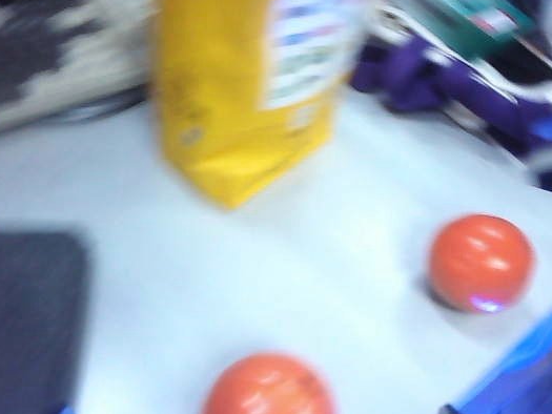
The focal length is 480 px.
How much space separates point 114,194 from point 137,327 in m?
0.132

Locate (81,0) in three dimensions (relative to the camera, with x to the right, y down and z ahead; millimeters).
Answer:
(-203, -216, 519)

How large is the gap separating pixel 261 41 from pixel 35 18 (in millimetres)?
306

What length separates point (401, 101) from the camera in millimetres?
533

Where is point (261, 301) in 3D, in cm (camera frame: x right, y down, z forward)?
(-1.1, 7.2, 36.1)

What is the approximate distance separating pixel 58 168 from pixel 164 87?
5.03 inches

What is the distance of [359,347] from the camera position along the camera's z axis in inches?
13.47

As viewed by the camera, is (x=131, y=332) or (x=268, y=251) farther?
(x=268, y=251)

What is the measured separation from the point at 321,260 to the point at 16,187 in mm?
262

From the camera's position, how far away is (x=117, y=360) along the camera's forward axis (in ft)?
1.054

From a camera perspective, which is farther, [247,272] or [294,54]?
[247,272]

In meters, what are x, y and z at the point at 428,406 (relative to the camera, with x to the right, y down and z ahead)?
(0.103, 0.135, 0.316)

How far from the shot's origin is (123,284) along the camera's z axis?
0.361m

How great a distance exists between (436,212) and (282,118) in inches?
7.20

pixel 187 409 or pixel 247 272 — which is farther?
pixel 247 272

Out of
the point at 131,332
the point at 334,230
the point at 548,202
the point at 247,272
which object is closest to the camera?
the point at 131,332

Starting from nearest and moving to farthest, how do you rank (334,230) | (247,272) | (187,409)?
(187,409) < (247,272) < (334,230)

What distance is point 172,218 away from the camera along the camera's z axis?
0.409m

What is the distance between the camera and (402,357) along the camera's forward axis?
0.339 m

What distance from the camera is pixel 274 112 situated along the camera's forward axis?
353 mm

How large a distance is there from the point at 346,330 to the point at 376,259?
76 mm

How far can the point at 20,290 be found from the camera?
323 millimetres

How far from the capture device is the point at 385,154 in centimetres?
49.5
